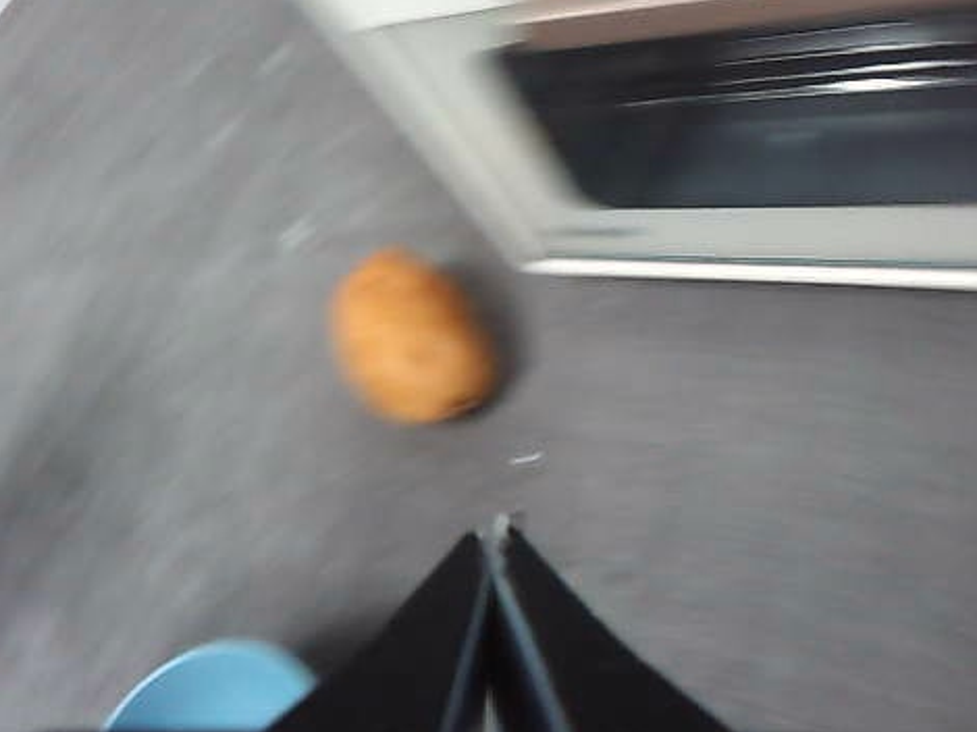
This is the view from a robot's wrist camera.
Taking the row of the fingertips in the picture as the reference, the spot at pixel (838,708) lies below it.
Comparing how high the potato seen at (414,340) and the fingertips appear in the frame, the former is higher.
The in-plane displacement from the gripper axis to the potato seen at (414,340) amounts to 35 mm left and 60 mm down.
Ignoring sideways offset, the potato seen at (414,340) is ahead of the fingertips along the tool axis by 264 mm.
